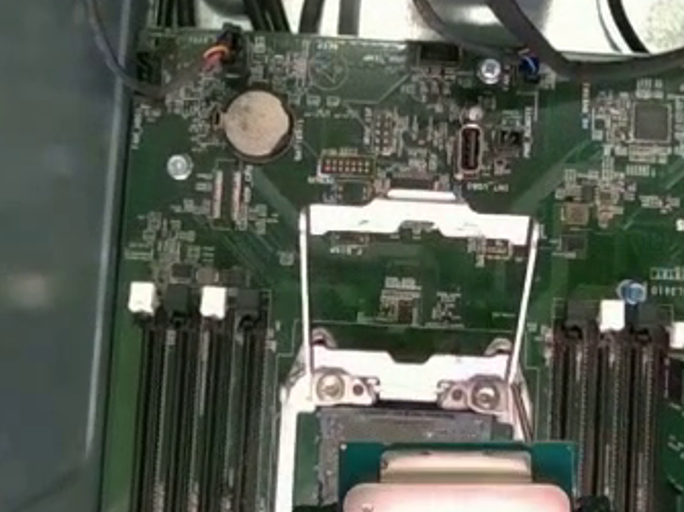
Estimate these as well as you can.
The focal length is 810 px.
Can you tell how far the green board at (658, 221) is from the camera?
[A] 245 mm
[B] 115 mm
A

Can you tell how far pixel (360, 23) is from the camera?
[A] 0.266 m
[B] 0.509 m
A

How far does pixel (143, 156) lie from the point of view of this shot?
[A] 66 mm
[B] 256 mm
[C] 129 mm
B

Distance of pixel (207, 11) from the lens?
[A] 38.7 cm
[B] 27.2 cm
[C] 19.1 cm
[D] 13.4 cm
B

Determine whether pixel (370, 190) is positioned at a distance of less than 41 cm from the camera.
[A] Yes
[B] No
A

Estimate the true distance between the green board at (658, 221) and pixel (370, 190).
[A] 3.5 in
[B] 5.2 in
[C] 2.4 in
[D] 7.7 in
A

